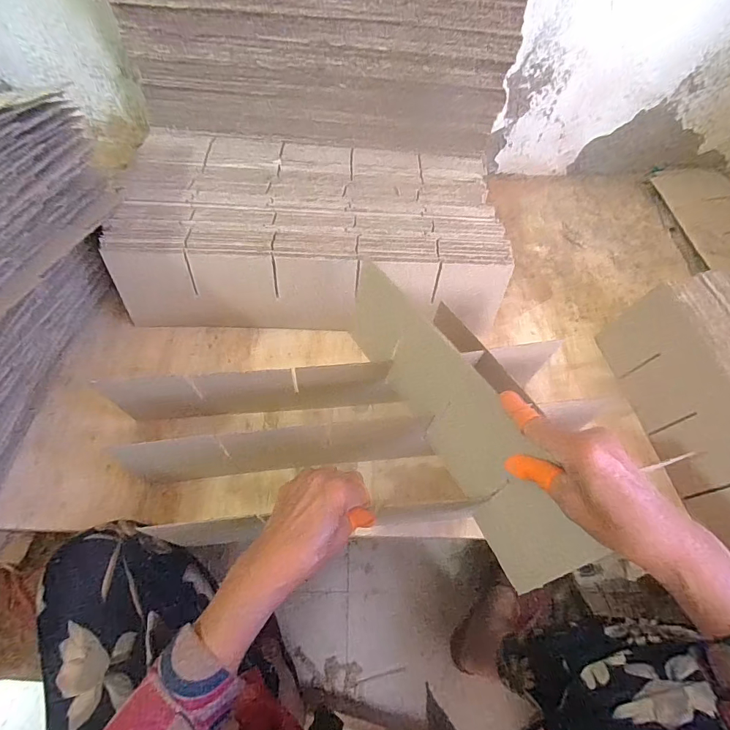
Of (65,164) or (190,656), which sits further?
(65,164)

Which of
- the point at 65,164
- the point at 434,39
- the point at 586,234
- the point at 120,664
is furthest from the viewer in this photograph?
the point at 586,234

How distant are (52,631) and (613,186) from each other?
3.678 feet

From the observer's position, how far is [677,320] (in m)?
0.551

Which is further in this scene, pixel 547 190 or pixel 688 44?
pixel 547 190

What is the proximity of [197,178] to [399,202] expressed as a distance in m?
0.309

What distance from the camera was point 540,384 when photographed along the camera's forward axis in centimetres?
61.4

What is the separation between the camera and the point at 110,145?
80.2 cm

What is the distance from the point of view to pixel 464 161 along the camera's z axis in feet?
2.277

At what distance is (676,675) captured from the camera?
36.2 cm

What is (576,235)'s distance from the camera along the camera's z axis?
2.592 feet

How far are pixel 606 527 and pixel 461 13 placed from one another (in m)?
0.626

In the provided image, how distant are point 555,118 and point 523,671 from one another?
0.912 m

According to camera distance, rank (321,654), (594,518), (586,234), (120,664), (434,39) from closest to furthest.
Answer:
1. (594,518)
2. (120,664)
3. (434,39)
4. (321,654)
5. (586,234)

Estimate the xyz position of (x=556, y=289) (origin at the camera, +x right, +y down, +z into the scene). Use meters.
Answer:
(0.336, -0.133, 0.722)

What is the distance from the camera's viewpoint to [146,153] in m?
0.644

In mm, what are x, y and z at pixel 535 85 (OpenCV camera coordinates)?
(305, -500, 734)

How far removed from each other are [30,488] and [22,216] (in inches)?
12.54

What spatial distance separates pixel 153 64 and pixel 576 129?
74.5 cm

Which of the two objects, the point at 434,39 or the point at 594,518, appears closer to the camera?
the point at 594,518

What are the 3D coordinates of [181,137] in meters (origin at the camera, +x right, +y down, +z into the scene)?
(-0.297, -0.370, 0.666)

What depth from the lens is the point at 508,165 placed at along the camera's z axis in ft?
2.851

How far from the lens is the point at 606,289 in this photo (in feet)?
2.379
